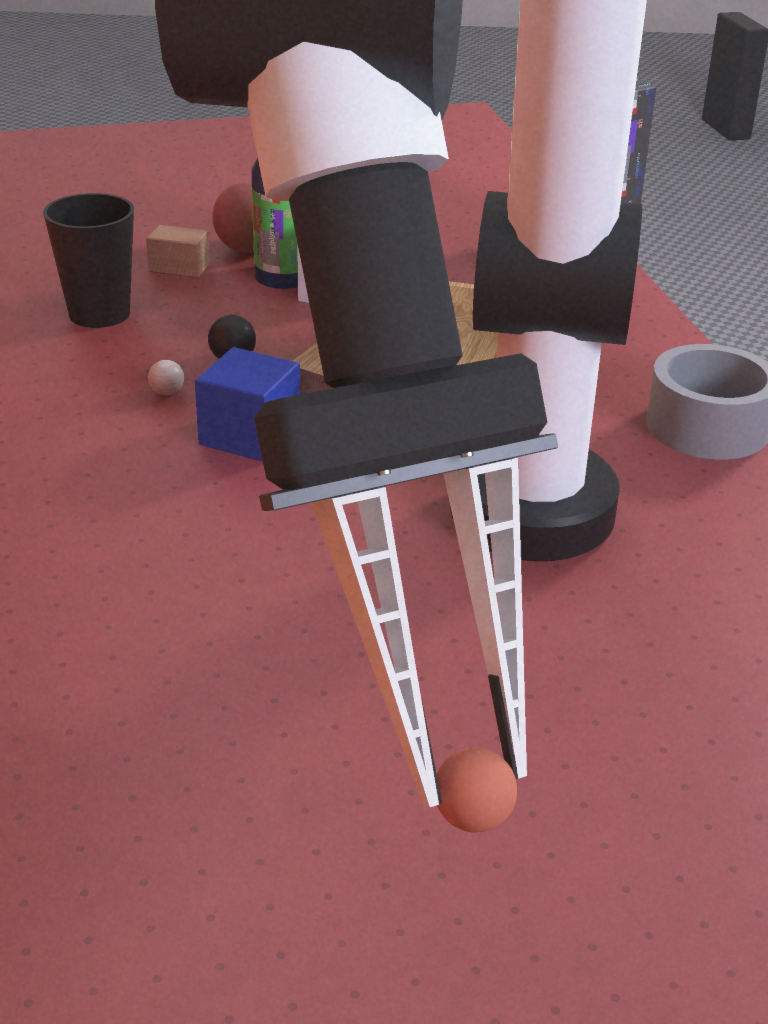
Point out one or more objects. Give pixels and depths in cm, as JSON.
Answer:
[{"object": "cube", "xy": [240, 398], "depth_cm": 101.4}, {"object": "ball", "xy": [166, 377], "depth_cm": 109.7}]

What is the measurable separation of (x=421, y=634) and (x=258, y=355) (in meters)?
0.289

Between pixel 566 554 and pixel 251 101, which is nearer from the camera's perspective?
pixel 251 101

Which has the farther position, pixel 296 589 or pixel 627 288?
pixel 296 589

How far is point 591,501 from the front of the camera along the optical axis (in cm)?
94.2

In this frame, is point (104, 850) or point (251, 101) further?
point (104, 850)

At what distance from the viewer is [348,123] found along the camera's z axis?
18.72 inches

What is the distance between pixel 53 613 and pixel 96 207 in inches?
18.24

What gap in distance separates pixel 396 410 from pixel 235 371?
1.809ft

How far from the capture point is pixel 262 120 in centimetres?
49.2

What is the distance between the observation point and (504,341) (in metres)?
0.894

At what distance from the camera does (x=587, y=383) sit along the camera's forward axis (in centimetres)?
89.9

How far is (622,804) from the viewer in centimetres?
76.1

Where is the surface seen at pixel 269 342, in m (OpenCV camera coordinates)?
(-0.098, -0.145, 1.194)

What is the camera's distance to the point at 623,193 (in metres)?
1.244

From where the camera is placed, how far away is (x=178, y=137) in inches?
63.10

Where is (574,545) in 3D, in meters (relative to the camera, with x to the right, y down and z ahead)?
(0.128, 0.023, 0.936)

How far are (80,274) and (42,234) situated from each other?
0.223m
